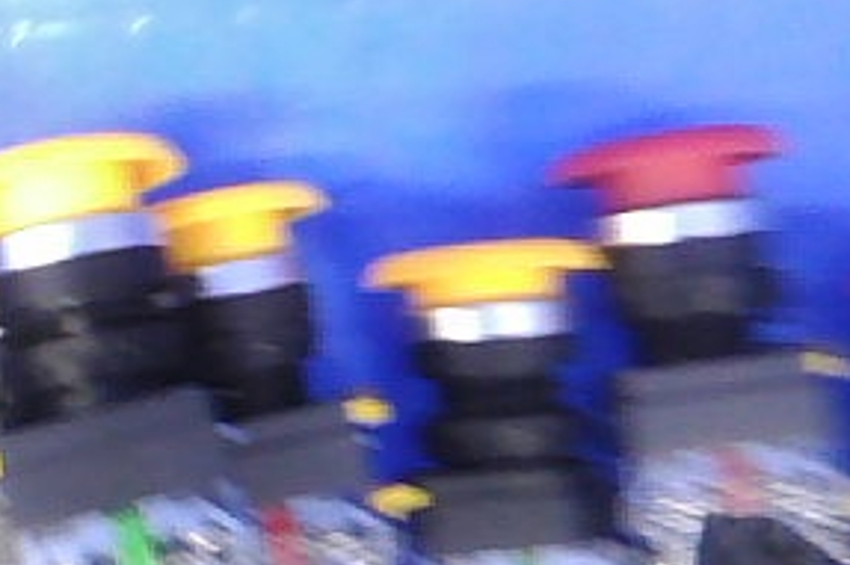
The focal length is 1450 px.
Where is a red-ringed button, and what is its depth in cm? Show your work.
Pixel: (685, 164)
Edges: (555, 181), (776, 154)
Apparent span = sqrt((776 - 555)^2 + (181 - 154)^2) = 223 px
Physical span: about 3.6 cm
Depth = focal length * physical span / apparent span = 1450 * 3.6 / 223 = 23.4 cm
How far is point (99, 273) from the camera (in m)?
0.205
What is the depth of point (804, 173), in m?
0.260
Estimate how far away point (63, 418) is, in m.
0.206
